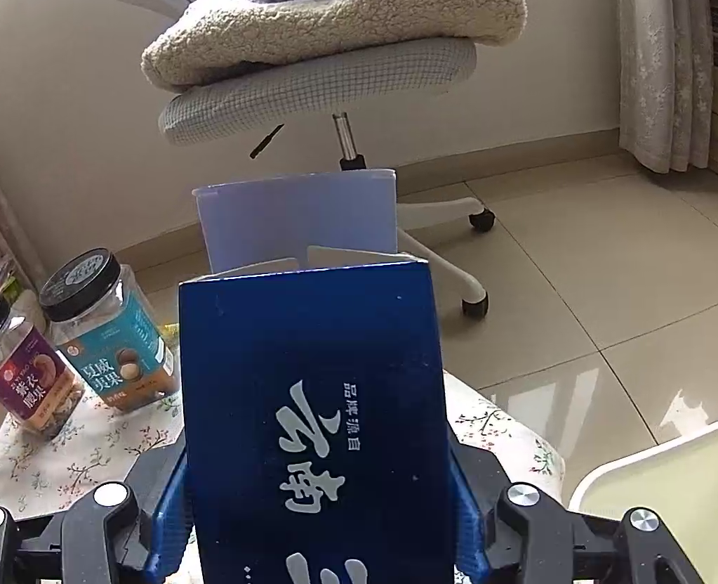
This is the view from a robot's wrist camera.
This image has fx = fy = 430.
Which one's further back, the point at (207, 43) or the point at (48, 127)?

the point at (48, 127)

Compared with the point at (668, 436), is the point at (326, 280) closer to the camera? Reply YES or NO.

YES

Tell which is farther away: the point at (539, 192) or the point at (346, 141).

The point at (539, 192), I'd say.

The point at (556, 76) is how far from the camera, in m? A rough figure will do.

That's 1.12 m.

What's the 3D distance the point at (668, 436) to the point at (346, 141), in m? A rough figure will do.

About 0.77 m apart.

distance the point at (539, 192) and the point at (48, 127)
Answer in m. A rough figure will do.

About 1.45 m, straight-line.

